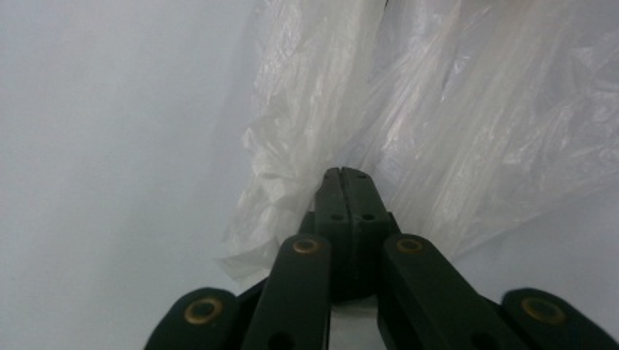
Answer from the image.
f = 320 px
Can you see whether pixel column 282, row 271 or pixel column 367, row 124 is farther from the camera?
pixel column 367, row 124
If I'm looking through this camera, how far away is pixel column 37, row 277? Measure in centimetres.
approximately 13 centimetres
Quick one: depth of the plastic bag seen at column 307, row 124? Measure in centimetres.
approximately 12 centimetres
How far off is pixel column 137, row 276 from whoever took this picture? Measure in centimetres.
approximately 12 centimetres
